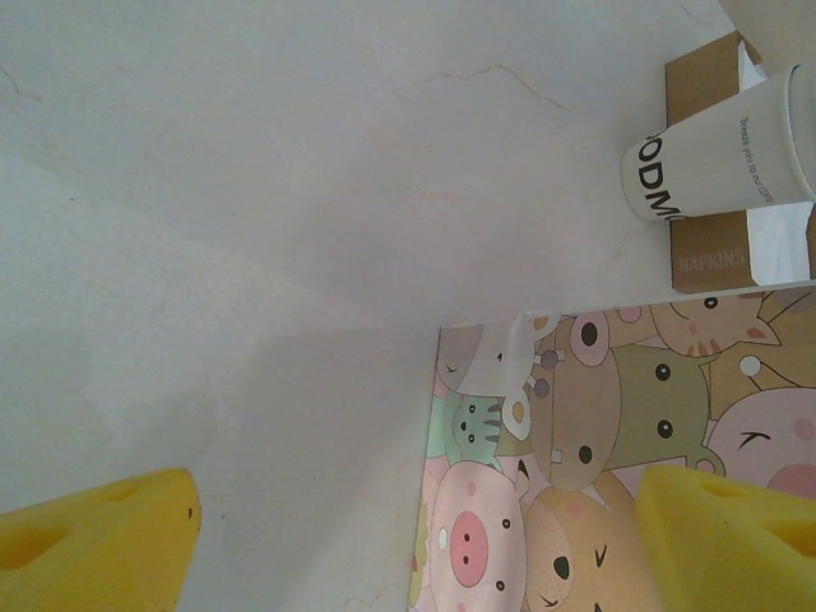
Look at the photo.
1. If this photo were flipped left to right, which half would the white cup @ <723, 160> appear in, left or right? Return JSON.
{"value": "left"}
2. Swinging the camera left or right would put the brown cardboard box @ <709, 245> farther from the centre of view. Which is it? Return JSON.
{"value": "left"}
